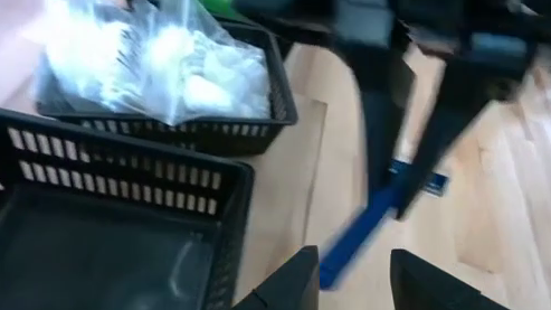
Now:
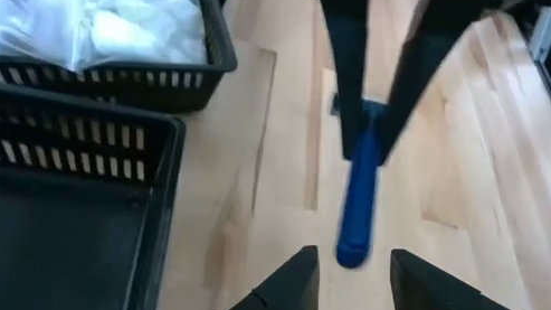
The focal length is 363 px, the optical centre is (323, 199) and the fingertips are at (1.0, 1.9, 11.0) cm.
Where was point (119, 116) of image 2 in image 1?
[201, 162]
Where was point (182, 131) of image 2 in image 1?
[251, 175]
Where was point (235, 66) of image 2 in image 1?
[295, 120]
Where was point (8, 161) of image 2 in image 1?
[110, 195]
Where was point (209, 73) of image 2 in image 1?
[273, 125]
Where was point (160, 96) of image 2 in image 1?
[229, 142]
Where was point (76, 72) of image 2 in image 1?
[171, 125]
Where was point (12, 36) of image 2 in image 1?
[130, 98]
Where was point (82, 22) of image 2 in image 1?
[178, 86]
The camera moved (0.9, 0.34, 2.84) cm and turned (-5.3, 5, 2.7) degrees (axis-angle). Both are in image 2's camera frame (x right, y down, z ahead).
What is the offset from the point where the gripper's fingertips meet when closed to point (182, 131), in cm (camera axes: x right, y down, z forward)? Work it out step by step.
Match in image 1: (251, 175)
Lens distortion: small
Corrected for the turn = (251, 175) rotated by (5.3, -5, -2.7) degrees = (215, 144)
Disparity in x = 215 - 182 = 33 px
Pixels from centre = 215 - 323 = -108 px
Depth = (focal length × move right - pixels from centre × move ahead) / disparity = (363 × 0.9 - (-108) × 2.84) / 33 = (326.7 - (-306.72)) / 33 = 633.42 / 33 = 19.2 cm
Right of the camera = (x - centre x) × depth / focal length = (182 - 323) × 19.2 / 363 = -7.5 cm
Down from the camera = (y - centre y) × depth / focal length = (131 - 199) × 19.2 / 363 = -3.6 cm
From the fingertips = (right, down, depth) - fingertips = (-7.5, -3.6, 19.2) - (1.0, 1.9, 11.0) = (-8.5, -5.5, 8.2) cm
Between the fingers? no
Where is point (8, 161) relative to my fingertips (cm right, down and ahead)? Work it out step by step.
Match in image 1: (110, 195)
Lens distortion: small
Corrected for the turn = (110, 195) rotated by (5.3, -5, -2.7) degrees = (63, 172)
Disparity in x = 63 - 8 = 55 px
Pixels from centre = 63 - 323 = -260 px
Depth = (focal length × move right - pixels from centre × move ahead) / disparity = (363 × 0.9 - (-260) × 2.84) / 55 = (326.7 - (-738.4)) / 55 = 1065.1 / 55 = 19.4 cm
Right of the camera ≈ -17.1 cm
Down from the camera ≈ -2.0 cm
From the fingertips = (right, down, depth) - fingertips = (-17.1, -2.0, 19.4) - (1.0, 1.9, 11.0) = (-18.1, -3.9, 8.4) cm
Between the fingers? no
